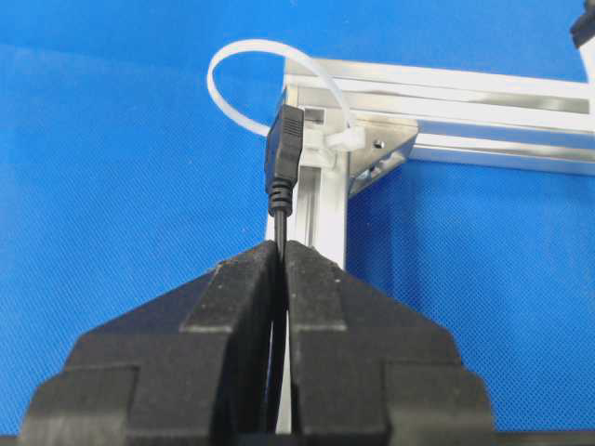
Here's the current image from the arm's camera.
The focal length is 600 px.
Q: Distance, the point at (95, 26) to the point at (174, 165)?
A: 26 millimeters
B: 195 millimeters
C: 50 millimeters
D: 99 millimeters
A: D
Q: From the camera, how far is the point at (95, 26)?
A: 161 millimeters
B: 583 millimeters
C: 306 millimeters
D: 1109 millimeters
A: C
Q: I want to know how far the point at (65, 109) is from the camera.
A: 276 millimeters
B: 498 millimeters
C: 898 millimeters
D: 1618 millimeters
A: A
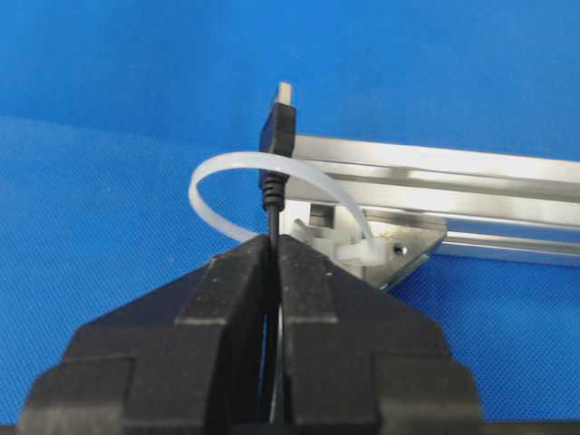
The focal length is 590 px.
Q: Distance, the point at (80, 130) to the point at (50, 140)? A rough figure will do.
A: 12 millimeters
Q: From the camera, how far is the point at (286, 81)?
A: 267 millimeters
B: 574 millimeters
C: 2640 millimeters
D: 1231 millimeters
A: A
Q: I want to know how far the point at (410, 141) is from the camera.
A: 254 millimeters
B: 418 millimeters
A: A
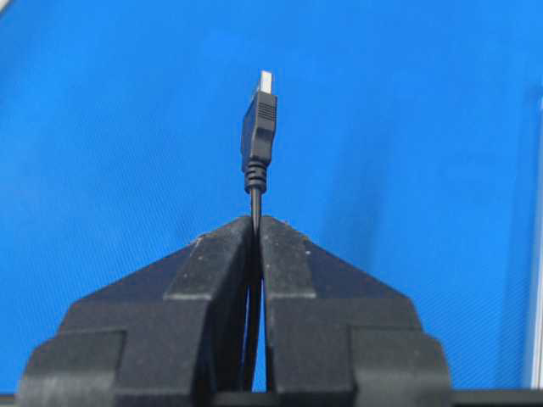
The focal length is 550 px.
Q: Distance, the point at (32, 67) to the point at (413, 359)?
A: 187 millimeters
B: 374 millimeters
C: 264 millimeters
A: C
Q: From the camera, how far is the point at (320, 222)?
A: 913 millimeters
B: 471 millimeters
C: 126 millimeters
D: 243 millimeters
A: D
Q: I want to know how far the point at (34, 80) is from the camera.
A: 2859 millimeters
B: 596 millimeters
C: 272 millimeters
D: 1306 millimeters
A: C
